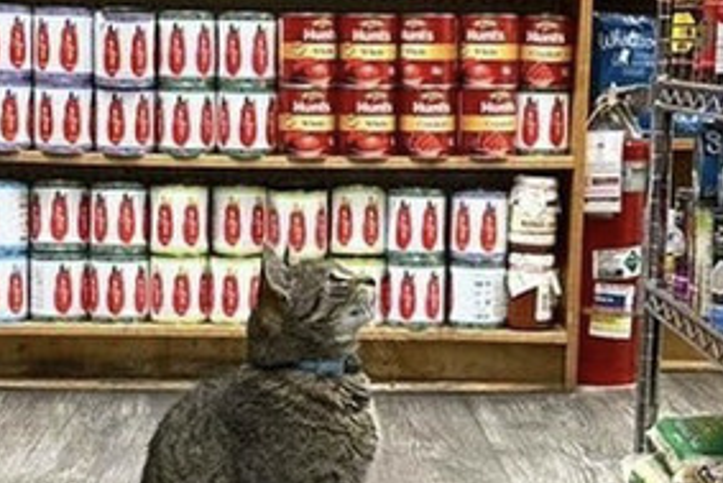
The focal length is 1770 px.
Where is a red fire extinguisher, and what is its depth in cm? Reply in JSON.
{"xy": [611, 246], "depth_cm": 286.1}
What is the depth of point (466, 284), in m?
2.852
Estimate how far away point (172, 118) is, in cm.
282.8
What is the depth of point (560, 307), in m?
2.913
